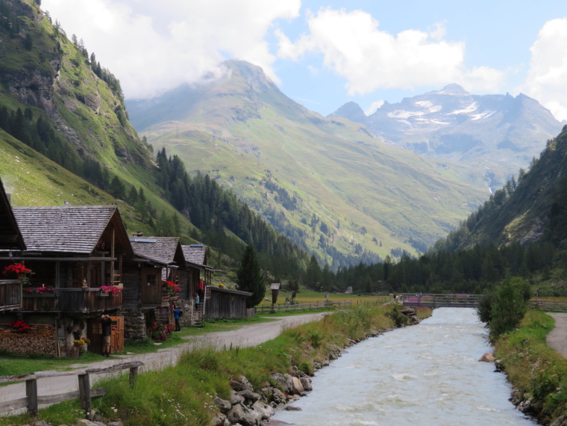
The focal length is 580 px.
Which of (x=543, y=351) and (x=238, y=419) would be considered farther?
(x=543, y=351)

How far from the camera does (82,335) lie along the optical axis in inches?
1326

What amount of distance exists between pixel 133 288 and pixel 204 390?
20.3 metres

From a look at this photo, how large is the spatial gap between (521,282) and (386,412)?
33856 millimetres

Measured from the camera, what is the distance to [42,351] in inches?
1240

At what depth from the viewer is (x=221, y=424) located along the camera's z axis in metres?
22.3

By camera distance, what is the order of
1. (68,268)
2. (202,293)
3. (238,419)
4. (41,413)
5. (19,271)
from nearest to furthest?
(41,413)
(238,419)
(19,271)
(68,268)
(202,293)

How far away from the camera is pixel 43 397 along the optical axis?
637 inches

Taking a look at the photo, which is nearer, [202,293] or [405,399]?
[405,399]

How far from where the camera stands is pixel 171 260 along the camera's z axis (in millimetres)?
49312

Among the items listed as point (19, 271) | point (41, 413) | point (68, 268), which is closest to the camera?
point (41, 413)

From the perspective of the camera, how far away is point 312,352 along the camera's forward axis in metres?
42.8

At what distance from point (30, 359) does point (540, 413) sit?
2466cm

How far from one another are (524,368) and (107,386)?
24.2 m

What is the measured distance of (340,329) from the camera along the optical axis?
55938 mm

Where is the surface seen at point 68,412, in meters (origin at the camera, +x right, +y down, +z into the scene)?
(-6.30, 5.82, 16.89)

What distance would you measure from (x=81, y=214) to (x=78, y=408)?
19.7 meters

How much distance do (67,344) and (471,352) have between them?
32.9m

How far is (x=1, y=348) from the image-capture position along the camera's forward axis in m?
30.9

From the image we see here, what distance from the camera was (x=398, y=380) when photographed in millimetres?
34938

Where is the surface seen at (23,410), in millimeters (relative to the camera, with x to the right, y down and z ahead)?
(-7171, 5443, 15914)

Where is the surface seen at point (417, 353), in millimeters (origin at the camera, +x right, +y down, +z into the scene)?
(11133, 11630, 47969)

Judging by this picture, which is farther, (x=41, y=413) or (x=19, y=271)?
(x=19, y=271)
